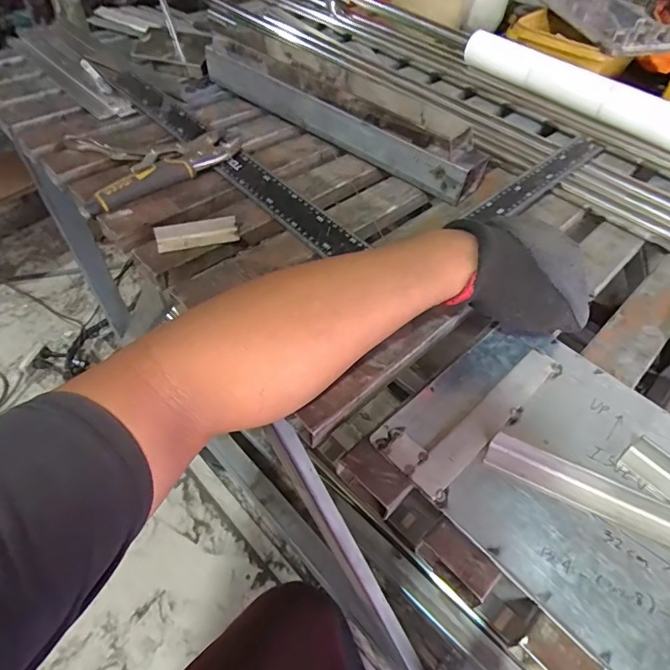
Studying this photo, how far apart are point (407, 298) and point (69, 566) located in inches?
10.24

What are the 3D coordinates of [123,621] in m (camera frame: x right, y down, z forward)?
(-0.455, 0.617, 0.952)

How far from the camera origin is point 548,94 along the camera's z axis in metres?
0.652

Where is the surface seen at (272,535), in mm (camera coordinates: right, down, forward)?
(-153, 494, 1090)

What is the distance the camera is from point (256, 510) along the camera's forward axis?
3.699ft

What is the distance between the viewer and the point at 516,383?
0.368m

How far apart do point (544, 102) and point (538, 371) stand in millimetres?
500

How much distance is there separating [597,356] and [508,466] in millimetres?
155

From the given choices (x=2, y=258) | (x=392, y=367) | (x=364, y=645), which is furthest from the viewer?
(x=2, y=258)

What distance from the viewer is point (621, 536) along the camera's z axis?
29.6 centimetres

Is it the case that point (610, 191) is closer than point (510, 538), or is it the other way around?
point (510, 538)

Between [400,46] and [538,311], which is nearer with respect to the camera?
[538,311]

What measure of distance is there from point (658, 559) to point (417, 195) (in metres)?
0.426

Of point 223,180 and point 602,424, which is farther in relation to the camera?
point 223,180

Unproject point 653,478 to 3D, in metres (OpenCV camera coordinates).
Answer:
(0.233, 0.105, 0.323)

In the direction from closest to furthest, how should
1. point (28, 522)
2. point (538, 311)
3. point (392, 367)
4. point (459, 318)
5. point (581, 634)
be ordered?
point (28, 522)
point (581, 634)
point (538, 311)
point (392, 367)
point (459, 318)

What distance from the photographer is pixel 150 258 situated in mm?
442

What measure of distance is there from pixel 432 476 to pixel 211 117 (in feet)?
1.825

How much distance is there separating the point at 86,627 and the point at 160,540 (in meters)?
0.210

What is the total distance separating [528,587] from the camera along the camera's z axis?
276 millimetres

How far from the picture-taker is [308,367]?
0.309 meters

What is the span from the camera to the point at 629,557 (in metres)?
0.289

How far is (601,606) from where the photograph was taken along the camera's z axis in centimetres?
27.0
